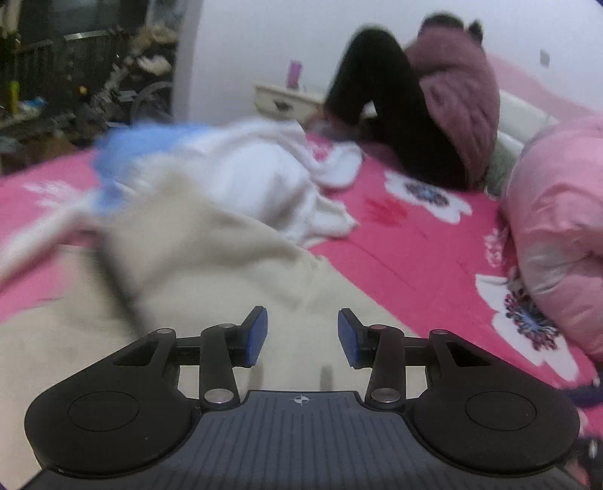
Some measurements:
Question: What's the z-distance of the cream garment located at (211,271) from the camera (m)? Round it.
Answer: 0.20 meters.

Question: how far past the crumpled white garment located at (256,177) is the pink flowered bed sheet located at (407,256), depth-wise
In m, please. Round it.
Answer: 0.10 meters.

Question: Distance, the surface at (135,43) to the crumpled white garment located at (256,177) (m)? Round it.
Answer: 1.93 meters.

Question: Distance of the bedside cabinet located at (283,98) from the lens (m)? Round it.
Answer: 1.31 meters.

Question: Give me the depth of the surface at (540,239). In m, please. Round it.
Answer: 0.29 meters.

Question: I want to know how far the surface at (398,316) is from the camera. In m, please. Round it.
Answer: 0.28 meters.

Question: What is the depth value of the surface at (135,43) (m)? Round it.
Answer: 1.25 meters.

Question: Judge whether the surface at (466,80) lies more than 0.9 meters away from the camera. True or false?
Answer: False.

